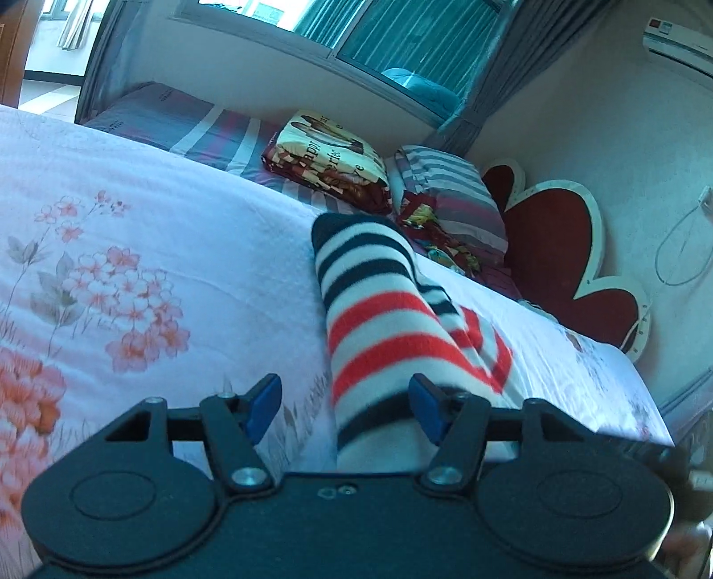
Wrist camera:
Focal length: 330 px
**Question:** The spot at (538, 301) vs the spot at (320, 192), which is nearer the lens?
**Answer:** the spot at (320, 192)

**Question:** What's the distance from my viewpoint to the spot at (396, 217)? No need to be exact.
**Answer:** 4 ft

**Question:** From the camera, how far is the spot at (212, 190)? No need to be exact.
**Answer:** 1 ft

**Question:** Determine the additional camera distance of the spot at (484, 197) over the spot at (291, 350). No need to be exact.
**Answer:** 4 ft

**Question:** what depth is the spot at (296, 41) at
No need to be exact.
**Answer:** 4 ft

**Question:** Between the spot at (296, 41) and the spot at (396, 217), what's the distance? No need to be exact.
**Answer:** 3 ft

